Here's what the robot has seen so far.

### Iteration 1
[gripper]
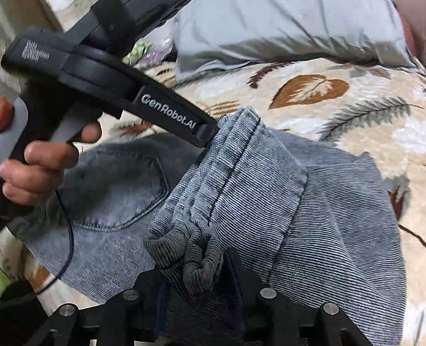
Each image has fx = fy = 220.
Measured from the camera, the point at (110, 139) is 0.383 metres away.
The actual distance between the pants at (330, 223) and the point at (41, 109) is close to 0.193 metres.

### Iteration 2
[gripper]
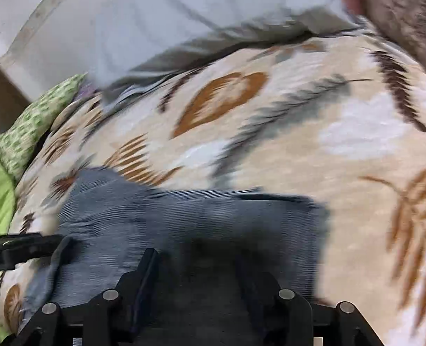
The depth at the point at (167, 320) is 0.096 metres.
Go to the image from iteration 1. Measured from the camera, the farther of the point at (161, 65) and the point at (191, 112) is the point at (161, 65).
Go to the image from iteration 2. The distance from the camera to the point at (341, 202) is 0.143 metres.
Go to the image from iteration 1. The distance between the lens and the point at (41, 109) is 0.093 metres.
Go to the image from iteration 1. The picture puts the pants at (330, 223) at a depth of 0.124 metres.
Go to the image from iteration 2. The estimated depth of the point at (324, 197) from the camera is 0.152 metres.
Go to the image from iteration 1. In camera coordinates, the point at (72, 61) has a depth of 0.070 metres.
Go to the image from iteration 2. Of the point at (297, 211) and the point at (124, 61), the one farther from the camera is the point at (124, 61).
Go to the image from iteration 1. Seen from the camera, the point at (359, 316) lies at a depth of 0.077 metres.
